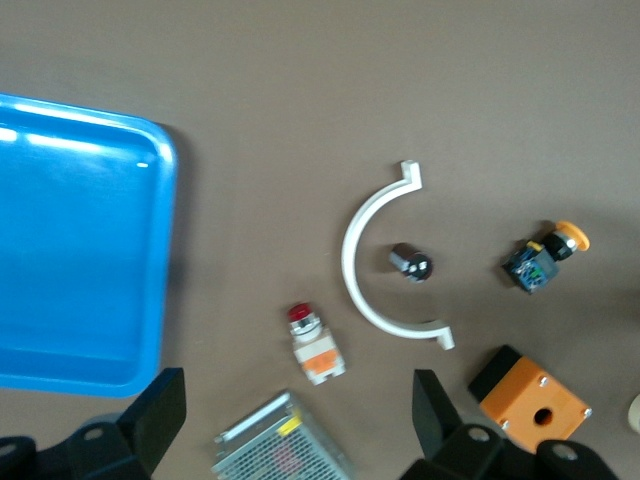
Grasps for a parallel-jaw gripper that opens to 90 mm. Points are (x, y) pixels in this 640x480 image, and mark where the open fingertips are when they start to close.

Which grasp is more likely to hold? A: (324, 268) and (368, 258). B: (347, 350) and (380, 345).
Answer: A

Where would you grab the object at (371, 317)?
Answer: [[333, 281], [363, 272]]

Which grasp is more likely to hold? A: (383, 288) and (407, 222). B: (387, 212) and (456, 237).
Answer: A

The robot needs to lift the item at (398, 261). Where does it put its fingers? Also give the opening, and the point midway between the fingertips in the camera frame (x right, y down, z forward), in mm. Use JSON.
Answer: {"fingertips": [[392, 279], [422, 239]], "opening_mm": 50, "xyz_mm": [84, 15, 388]}

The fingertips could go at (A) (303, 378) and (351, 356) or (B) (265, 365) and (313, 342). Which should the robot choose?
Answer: A

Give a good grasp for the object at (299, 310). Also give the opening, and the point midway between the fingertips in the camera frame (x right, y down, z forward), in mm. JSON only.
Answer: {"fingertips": [[287, 352], [339, 327]], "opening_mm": 60, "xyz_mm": [-10, 99, 403]}

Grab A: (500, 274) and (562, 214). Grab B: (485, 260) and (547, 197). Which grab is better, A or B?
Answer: A

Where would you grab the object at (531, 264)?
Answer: [[516, 225], [568, 266]]

